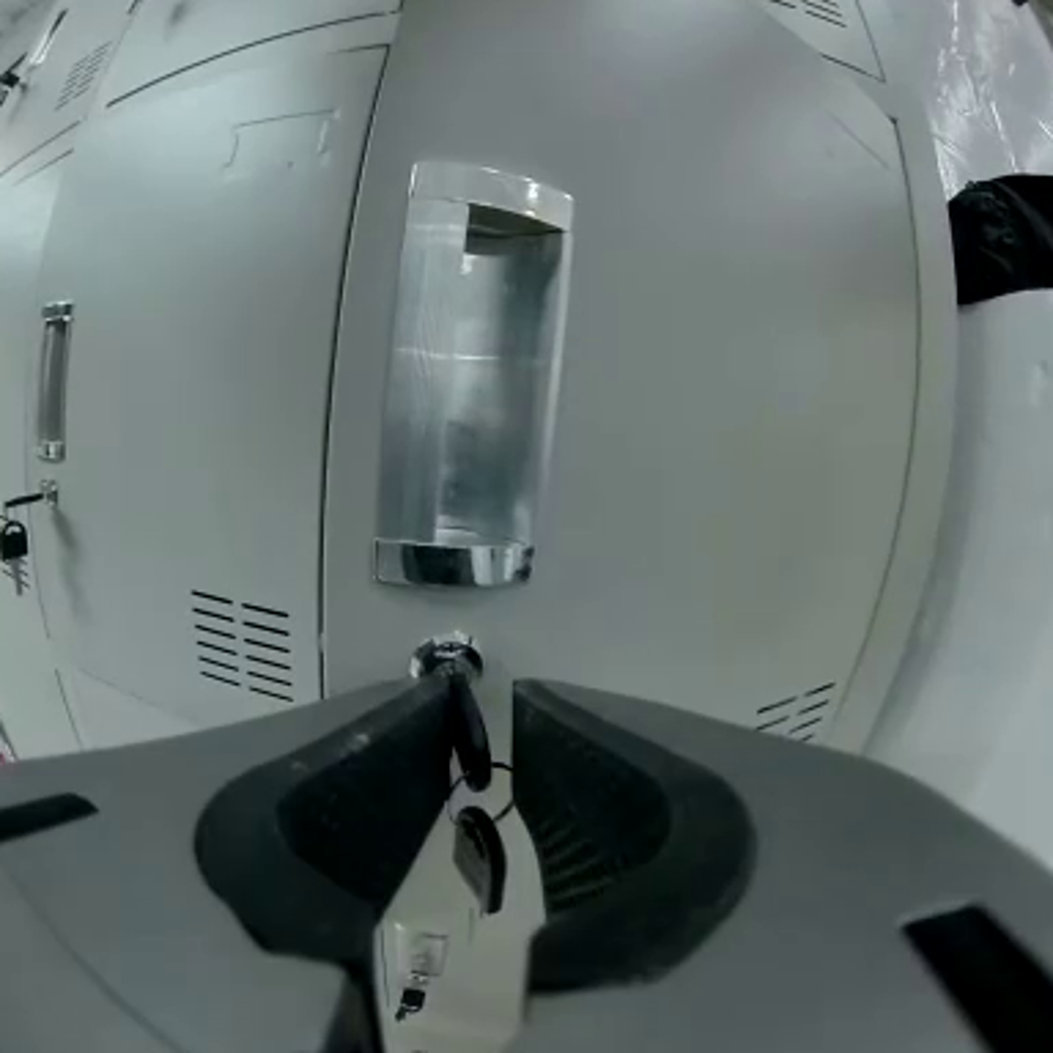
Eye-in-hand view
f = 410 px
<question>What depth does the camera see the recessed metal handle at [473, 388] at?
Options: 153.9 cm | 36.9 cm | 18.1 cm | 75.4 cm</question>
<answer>18.1 cm</answer>
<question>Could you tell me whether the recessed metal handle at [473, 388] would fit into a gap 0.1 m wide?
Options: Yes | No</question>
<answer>Yes</answer>
